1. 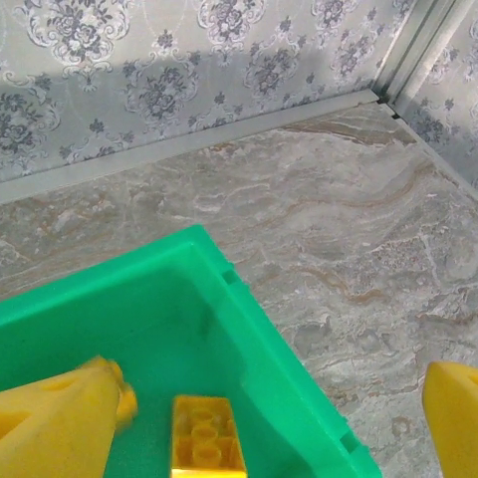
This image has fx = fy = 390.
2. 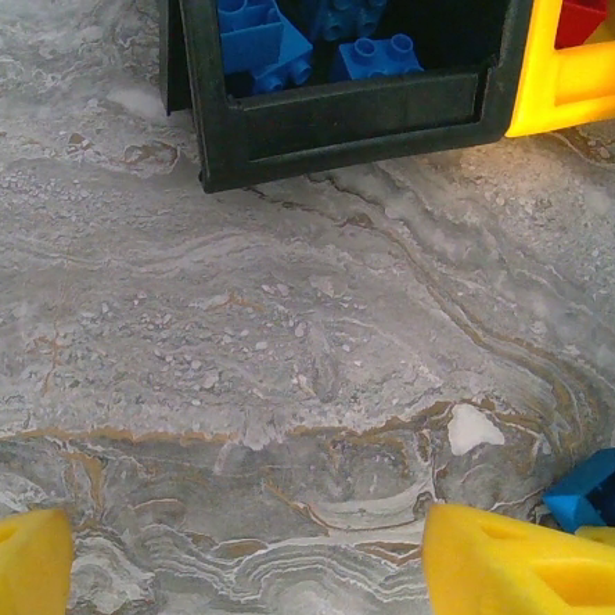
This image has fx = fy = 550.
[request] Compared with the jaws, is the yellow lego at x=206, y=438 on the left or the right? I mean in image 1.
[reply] left
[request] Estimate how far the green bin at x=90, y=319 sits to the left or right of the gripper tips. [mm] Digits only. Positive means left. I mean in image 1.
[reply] 86
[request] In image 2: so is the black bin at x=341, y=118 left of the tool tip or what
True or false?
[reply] false
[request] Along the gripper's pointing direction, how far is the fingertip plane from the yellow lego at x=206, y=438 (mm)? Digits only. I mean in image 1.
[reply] 54
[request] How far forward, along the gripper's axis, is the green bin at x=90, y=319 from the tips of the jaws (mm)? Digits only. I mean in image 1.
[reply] 85
